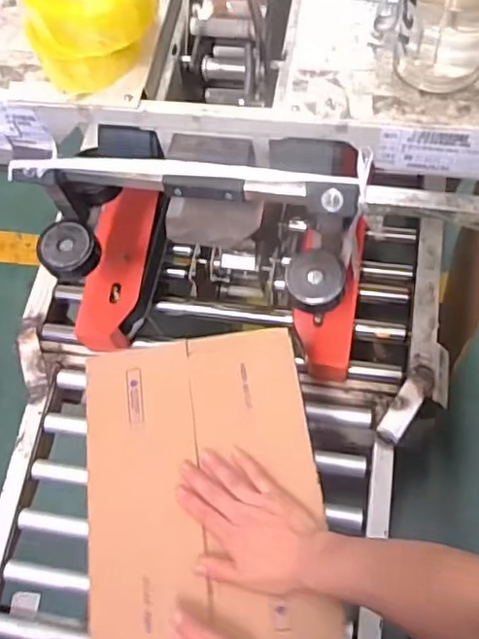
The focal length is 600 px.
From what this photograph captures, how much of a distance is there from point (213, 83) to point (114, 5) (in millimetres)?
181

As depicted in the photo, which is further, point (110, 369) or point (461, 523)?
point (461, 523)

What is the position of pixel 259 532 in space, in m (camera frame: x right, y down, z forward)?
(0.020, 0.209, 0.597)

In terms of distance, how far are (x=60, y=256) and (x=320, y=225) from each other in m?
0.33

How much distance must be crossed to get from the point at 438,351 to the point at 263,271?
0.33 metres

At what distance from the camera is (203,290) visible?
3.761 ft

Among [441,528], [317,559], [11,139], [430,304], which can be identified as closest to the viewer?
[317,559]

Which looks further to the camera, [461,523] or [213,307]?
[461,523]

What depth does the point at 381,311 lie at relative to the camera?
1.25m

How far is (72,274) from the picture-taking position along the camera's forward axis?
31.26 inches

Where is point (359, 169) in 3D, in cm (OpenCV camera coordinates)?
(13.0, -16.2, 64.0)

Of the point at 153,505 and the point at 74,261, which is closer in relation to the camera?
the point at 153,505

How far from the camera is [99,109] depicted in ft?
2.26

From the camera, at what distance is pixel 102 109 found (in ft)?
2.26

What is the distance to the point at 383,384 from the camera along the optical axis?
93.3cm

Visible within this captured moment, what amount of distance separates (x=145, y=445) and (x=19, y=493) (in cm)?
39.1

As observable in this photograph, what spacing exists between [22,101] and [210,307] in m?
0.44

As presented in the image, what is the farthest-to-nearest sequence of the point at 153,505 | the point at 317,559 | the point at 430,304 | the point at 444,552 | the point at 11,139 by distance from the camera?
the point at 430,304
the point at 11,139
the point at 153,505
the point at 317,559
the point at 444,552

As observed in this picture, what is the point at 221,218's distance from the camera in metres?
0.76

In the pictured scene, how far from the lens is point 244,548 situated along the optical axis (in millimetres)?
599

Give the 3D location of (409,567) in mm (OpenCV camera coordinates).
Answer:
(131, 191, 464)

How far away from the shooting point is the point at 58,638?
34.56 inches

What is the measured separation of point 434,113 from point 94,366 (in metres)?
0.47
